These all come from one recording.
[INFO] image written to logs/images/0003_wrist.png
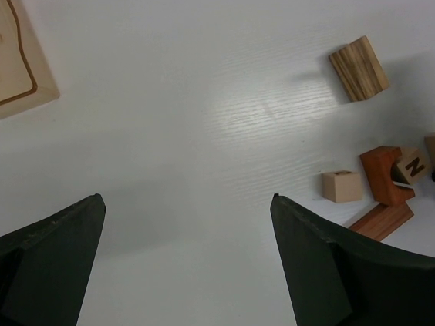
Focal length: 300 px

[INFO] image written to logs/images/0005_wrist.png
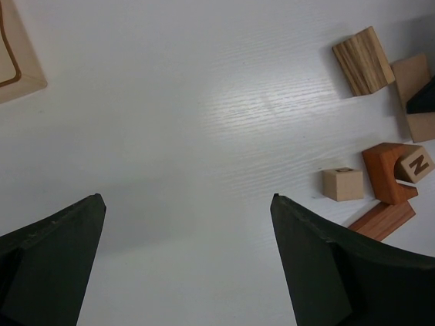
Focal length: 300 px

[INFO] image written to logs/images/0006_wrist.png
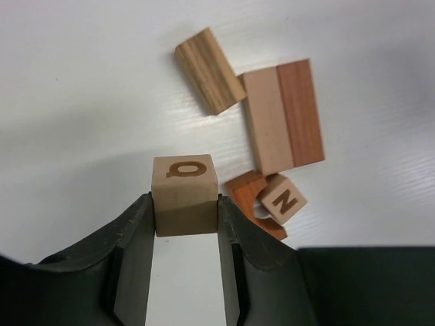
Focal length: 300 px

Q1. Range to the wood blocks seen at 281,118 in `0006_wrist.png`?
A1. 258 millimetres

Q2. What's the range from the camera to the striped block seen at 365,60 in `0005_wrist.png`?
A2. 294 millimetres

